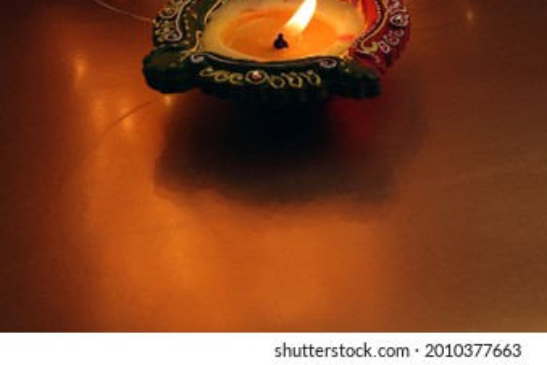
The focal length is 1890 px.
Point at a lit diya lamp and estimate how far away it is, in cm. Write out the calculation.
Pixel: (279, 36)
Edge pixels: (144, 58), (409, 23)
Apparent size = √((409 - 144)² + (58 - 23)²) = 267 px
Physical size ≈ 8.0 cm
Depth = focal length · physical size / apparent size = 1890 · 8.0 / 267 = 56.6 cm
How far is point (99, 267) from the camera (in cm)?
51.2
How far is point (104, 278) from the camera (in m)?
0.509
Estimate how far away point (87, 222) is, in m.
0.527
